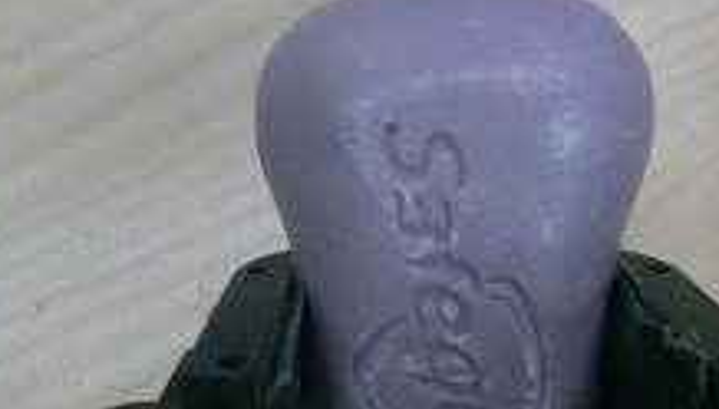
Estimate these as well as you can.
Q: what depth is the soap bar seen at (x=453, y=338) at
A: About 7.3 centimetres.
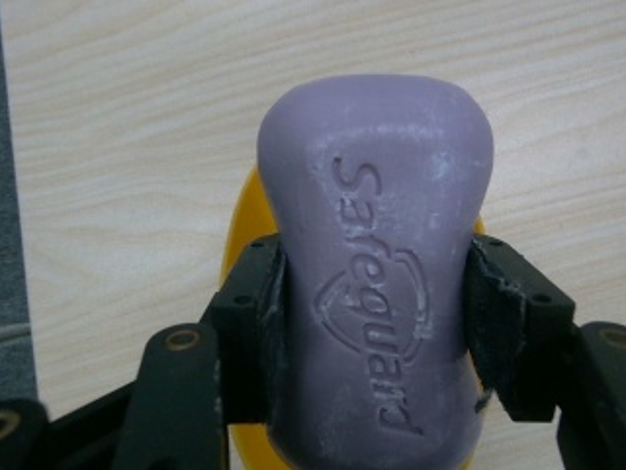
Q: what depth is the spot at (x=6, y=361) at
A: About 66.7 centimetres.
